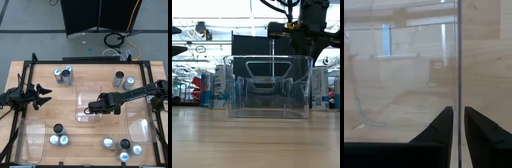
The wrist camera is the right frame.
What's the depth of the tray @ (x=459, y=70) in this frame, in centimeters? around 19.0 centimeters
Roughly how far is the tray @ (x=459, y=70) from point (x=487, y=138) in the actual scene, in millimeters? around 137 millimeters
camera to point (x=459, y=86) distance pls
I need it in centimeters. around 19.4 centimeters
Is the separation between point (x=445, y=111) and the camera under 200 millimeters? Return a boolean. true
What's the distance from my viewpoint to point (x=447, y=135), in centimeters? around 6.4 centimeters
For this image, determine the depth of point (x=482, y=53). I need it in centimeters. around 17.8 centimeters
